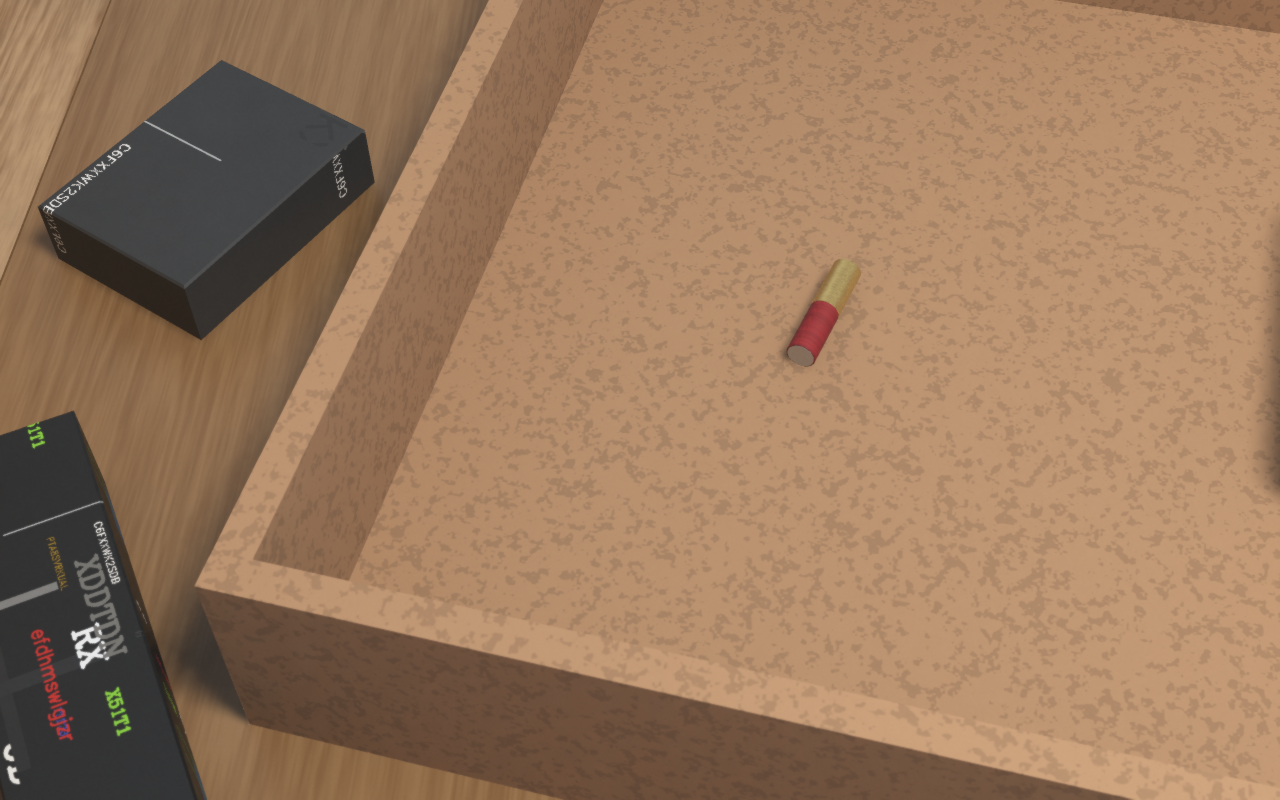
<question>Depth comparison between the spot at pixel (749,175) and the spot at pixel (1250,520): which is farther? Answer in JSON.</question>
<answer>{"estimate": "spot at pixel (749,175)"}</answer>
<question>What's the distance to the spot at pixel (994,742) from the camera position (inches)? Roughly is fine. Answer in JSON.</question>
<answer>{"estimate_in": 17}</answer>
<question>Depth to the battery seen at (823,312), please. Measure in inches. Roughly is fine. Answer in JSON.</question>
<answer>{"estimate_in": 23}</answer>
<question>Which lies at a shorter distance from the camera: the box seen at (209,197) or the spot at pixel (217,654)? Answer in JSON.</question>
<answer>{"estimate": "spot at pixel (217,654)"}</answer>
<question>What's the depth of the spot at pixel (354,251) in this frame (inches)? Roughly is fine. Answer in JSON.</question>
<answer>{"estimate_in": 25}</answer>
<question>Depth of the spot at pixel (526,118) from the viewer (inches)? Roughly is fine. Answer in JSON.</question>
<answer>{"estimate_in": 25}</answer>
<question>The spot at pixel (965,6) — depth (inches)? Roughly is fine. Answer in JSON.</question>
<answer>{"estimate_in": 28}</answer>
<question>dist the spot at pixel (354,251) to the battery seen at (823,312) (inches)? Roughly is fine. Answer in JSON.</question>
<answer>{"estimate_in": 7}</answer>
